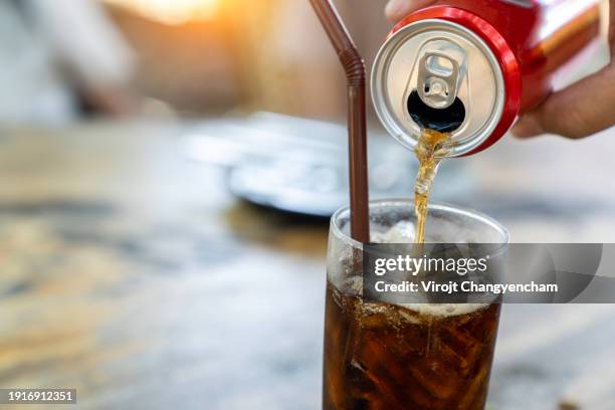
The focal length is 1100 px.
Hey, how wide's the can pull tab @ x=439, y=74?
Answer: 16 mm.
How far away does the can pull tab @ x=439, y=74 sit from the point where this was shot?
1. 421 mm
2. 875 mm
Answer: 1. 421 mm
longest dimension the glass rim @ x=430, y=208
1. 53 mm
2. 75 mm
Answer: 2. 75 mm
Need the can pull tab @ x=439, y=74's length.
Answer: 25 mm.
